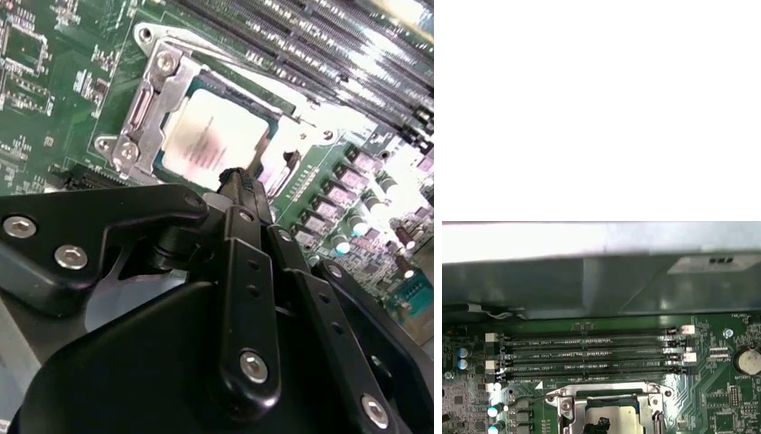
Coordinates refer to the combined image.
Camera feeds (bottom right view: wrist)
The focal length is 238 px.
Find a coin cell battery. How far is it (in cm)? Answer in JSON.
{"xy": [748, 360], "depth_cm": 18.8}
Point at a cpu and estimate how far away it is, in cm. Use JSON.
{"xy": [626, 422], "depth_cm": 18.4}
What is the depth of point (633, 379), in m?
0.192
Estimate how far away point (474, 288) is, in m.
0.118
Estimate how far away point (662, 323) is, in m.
0.193
